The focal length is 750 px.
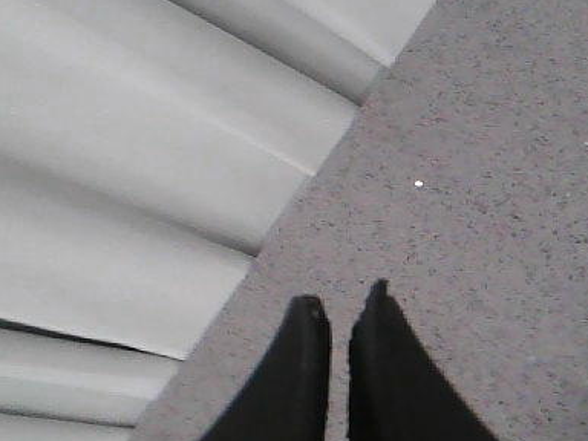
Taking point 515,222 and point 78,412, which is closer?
point 515,222

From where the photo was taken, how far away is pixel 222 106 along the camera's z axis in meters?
0.527

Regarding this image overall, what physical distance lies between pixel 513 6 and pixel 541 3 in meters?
0.022

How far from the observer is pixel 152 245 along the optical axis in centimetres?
58.1

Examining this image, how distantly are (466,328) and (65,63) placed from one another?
0.989 feet

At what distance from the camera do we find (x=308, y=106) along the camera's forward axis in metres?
0.580

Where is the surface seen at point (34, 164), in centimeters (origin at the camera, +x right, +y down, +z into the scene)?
(-17.5, -3.9, 52.6)

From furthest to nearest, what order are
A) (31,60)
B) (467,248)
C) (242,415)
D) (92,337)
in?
(92,337) > (467,248) > (31,60) > (242,415)

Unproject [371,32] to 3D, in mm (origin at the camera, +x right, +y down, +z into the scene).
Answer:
(60, -145, 571)

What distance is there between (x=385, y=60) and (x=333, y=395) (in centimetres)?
25.9

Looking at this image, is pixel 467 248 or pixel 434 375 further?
pixel 467 248

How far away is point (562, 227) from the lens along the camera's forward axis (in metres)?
0.465

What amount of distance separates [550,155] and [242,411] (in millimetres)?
442

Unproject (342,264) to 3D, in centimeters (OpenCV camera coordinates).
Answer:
(3.7, 3.3, 57.8)

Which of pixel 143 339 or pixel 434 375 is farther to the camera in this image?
pixel 143 339

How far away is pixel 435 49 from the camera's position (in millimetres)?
583

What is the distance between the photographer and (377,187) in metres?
0.577

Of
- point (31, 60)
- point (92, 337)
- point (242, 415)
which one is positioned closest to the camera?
point (242, 415)

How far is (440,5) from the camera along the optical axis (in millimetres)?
594

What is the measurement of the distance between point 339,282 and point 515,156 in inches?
6.39

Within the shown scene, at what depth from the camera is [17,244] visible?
511 millimetres

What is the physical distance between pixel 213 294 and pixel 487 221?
0.788ft

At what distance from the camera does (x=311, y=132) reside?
0.592m
